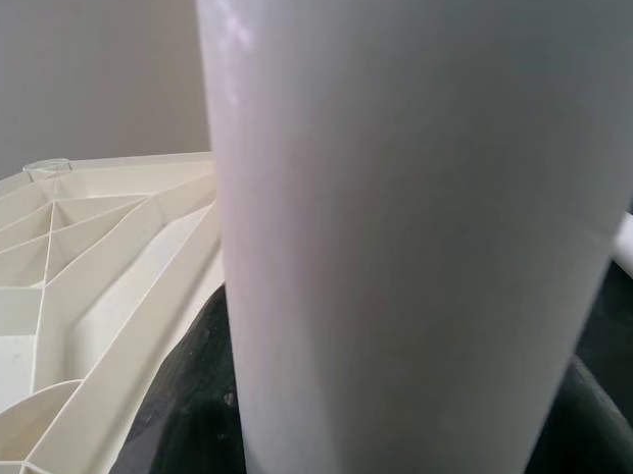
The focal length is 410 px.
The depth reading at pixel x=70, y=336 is 20.5 centimetres.
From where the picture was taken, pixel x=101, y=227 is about 27.5 centimetres away.
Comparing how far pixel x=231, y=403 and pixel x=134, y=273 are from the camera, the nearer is pixel x=231, y=403.
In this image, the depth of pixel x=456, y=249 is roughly 4.9 centimetres.
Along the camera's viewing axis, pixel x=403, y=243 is 4.8 centimetres out.
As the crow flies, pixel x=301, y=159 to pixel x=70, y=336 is 20.7 centimetres.
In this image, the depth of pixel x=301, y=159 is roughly 4.7 centimetres.
